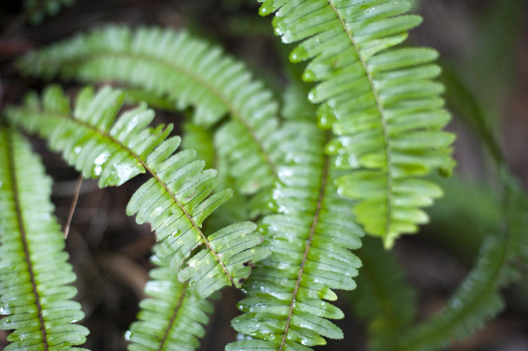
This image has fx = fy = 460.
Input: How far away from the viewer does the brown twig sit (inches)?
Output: 13.1
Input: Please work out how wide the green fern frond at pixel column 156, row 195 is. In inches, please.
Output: 2.2
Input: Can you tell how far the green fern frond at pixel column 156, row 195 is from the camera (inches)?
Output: 11.3
